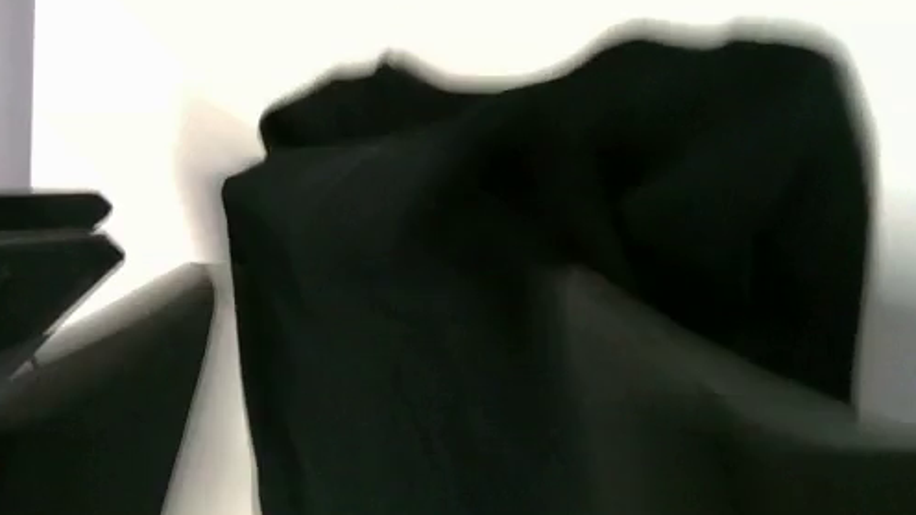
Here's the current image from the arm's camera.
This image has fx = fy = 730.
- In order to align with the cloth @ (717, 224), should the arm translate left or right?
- Right.
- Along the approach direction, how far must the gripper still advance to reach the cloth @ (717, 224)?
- 2.7 centimeters.
